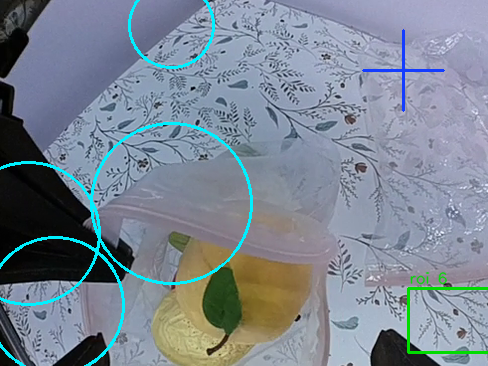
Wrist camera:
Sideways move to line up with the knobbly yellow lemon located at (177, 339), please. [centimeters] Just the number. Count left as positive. +3.9
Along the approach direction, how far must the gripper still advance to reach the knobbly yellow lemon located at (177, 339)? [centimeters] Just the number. 7.8
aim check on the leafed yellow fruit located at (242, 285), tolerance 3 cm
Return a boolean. true
